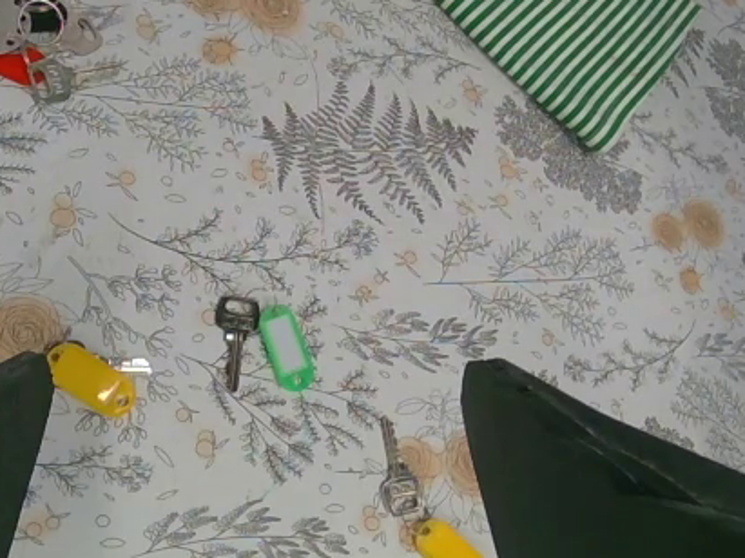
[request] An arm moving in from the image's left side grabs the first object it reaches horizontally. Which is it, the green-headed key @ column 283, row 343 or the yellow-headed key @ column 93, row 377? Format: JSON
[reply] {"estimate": "the yellow-headed key"}
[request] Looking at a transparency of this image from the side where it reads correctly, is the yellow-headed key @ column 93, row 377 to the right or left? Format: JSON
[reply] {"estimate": "left"}
